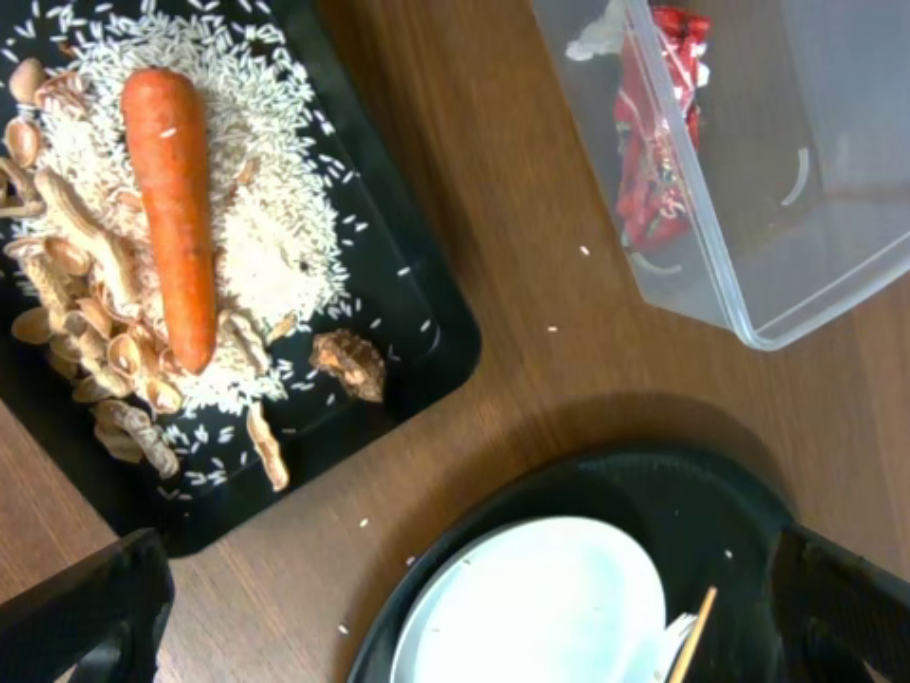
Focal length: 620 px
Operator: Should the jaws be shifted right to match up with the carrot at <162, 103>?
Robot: No
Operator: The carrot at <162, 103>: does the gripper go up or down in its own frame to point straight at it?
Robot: Up
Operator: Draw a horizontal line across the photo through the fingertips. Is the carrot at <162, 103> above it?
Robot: Yes
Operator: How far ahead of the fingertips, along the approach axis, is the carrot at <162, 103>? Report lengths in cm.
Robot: 19.5 cm
